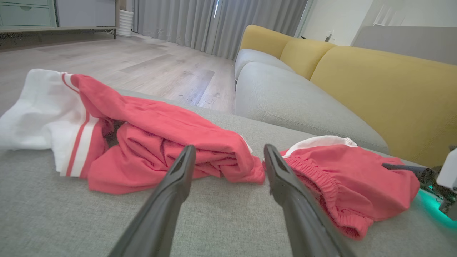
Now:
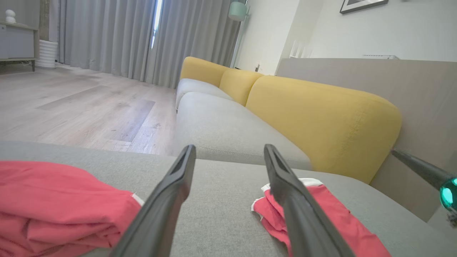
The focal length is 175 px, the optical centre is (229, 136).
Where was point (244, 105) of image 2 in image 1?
[308, 78]
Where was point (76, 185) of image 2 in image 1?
[193, 121]
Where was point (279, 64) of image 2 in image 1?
[357, 33]
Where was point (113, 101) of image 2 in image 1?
[179, 69]
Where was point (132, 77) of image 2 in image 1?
[194, 48]
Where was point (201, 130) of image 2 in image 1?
[268, 98]
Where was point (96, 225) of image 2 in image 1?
[217, 153]
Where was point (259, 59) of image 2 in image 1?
[332, 27]
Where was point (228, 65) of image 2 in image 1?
[292, 35]
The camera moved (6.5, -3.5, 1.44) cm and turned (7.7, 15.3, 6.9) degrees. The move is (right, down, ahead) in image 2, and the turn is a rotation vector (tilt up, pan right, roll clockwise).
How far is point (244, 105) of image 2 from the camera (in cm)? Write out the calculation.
Same point in image 1: (308, 78)
Lens distortion: small
With the camera's turn undone = (308, 78) rotated by (-7.7, -15.3, -6.9) degrees = (250, 101)
Shift in x = 250 - 244 = 6 px, too small to triangulate
Depth by eye: about 176.8 cm
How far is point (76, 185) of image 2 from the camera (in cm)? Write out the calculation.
Same point in image 1: (193, 121)
Lens distortion: too large to triangulate
Depth by eye: about 18.0 cm
